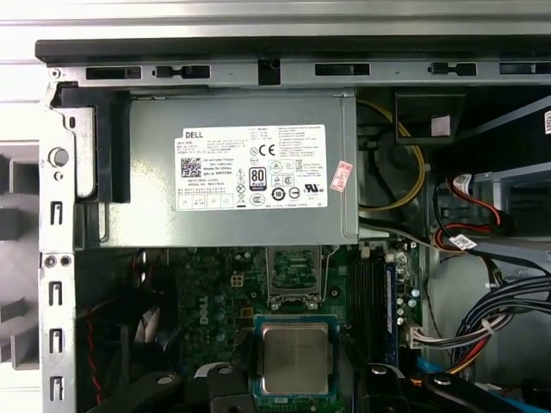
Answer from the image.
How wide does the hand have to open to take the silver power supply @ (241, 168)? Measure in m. 0.078 meters
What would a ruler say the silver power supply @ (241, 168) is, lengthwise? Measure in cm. 11.5 centimeters
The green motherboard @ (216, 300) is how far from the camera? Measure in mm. 308 millimeters
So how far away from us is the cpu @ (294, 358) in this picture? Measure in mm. 151 millimeters
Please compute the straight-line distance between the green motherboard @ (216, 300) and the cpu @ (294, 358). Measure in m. 0.169 meters
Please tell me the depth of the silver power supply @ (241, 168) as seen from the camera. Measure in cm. 17.5 centimeters
